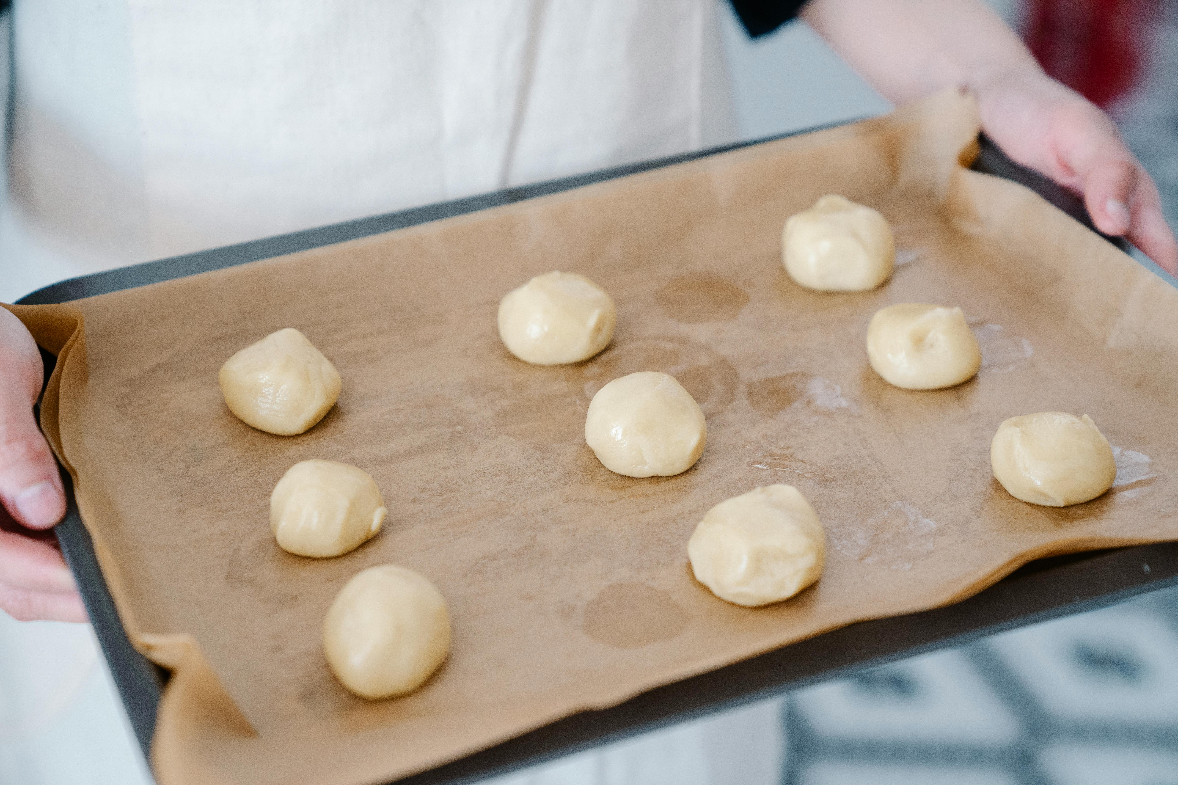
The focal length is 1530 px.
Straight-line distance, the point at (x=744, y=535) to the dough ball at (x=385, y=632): 13 cm.
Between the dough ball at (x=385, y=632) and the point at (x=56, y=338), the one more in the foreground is the dough ball at (x=385, y=632).
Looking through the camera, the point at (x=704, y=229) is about 74 cm away.
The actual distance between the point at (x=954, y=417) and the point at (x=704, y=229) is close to 16 cm.
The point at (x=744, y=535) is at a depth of 56 cm.
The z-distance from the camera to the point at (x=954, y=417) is 65 cm.
